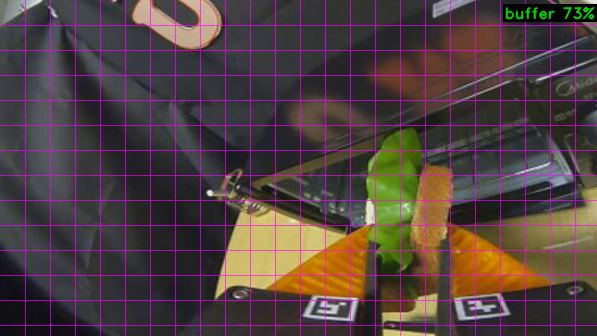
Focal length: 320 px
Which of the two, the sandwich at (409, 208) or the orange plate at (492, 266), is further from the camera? the sandwich
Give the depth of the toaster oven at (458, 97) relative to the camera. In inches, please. approximately 6.0 inches
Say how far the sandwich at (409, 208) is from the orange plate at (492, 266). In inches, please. approximately 1.9 inches
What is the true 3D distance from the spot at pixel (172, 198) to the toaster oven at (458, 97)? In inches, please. approximately 49.8 inches
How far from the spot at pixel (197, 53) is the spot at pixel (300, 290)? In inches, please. approximately 37.0 inches
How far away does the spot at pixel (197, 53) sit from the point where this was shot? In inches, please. approximately 34.5 inches
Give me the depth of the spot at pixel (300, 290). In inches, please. approximately 3.9 inches
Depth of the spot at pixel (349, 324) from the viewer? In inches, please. approximately 2.8 inches
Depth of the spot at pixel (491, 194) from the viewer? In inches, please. approximately 10.1 inches
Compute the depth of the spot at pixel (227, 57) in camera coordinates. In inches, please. approximately 33.6 inches
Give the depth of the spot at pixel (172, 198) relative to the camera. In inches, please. approximately 48.8 inches
